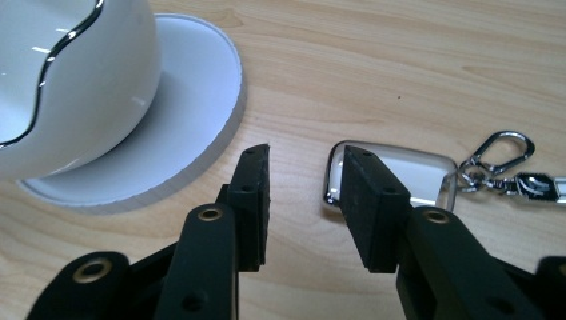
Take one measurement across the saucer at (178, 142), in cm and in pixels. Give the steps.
Actual size ≈ 15.1 cm
Edges: (84, 211), (227, 37)
Apparent size = sqrt((227 - 84)^2 + (211 - 37)^2) = 225 px
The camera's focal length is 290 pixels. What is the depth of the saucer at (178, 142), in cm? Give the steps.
Depth = focal length * actual size / apparent size = 290 * 15.1 / 225 = 19.5 cm
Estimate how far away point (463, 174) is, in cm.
15.7
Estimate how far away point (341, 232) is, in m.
0.155
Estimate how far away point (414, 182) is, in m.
0.152
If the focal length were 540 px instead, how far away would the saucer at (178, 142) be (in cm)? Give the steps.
Depth = focal length * actual size / apparent size = 540 * 15.1 / 225 = 36.2 cm
